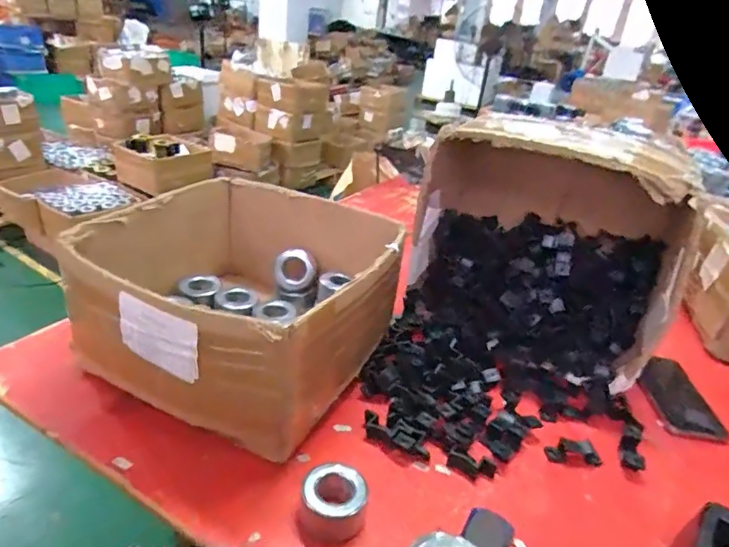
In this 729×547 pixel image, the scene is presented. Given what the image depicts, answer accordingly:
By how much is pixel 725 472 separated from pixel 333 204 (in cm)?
60.0

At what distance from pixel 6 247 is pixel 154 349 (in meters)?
2.347

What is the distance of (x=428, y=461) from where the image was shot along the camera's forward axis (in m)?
0.558

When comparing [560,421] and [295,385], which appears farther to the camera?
[560,421]

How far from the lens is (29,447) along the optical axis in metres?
1.433

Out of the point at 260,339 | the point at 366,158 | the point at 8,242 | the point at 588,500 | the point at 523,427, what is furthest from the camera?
the point at 8,242

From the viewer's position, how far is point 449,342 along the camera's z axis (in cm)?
69.5

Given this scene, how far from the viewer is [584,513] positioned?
1.754ft

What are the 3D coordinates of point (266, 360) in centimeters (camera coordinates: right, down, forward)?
(-9.0, 8.1, 46.8)

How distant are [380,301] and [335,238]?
0.560 feet

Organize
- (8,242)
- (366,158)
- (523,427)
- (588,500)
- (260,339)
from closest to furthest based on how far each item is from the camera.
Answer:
(260,339)
(588,500)
(523,427)
(366,158)
(8,242)

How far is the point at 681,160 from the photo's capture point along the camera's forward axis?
67.3cm

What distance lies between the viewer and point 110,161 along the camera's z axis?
2603 mm

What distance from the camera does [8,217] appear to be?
2389 millimetres

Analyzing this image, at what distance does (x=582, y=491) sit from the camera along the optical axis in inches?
21.88

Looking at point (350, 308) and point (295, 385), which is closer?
point (295, 385)

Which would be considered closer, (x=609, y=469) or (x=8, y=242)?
(x=609, y=469)

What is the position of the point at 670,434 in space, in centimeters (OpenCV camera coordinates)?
(39.0, 20.5, 64.4)

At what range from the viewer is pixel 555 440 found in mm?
612

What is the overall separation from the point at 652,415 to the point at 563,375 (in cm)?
11.8

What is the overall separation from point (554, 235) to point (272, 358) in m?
0.508

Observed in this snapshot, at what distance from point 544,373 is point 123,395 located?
0.551 m

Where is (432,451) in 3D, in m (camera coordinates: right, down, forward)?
(0.076, 0.199, 0.565)
